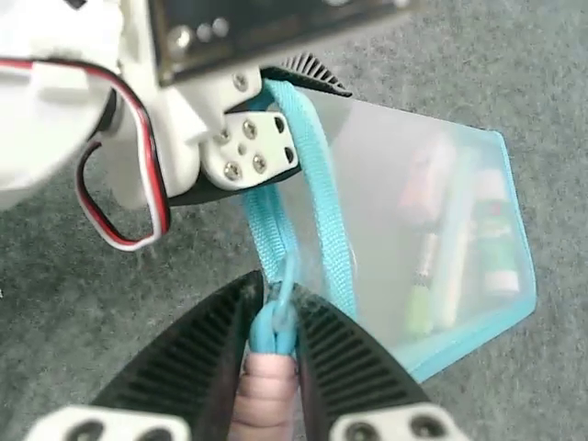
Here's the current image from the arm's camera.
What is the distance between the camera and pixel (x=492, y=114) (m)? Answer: 0.321
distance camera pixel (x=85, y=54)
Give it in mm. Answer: 92
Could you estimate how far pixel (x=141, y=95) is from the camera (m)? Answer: 0.101
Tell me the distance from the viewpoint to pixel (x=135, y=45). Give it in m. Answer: 0.100
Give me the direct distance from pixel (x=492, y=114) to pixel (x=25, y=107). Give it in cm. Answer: 31.8
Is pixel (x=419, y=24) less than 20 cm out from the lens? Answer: no
